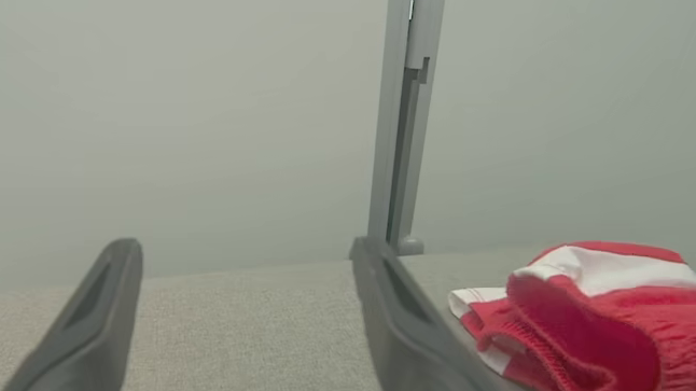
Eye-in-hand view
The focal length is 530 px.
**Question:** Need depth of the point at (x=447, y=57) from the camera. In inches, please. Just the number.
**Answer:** 27.8

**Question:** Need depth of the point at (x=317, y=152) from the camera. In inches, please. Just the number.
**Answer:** 27.5

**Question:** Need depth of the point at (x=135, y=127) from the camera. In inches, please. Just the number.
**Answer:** 24.2

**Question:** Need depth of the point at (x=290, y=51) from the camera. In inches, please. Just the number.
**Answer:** 25.2

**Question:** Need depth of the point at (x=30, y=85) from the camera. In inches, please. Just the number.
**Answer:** 22.0

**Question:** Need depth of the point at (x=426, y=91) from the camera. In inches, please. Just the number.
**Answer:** 28.2

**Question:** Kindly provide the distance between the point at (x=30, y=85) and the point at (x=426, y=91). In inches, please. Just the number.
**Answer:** 19.3

